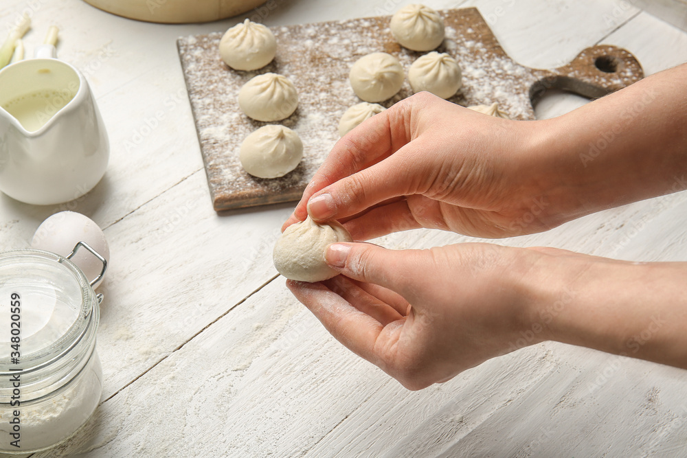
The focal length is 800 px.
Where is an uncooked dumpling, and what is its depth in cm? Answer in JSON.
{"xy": [308, 250], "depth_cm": 48.6}
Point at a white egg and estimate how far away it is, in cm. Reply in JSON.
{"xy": [68, 238], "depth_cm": 51.5}
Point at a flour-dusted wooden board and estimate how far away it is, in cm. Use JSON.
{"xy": [335, 94], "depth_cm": 66.3}
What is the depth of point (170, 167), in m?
0.621
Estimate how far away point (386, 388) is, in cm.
51.8
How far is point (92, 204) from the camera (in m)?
0.592
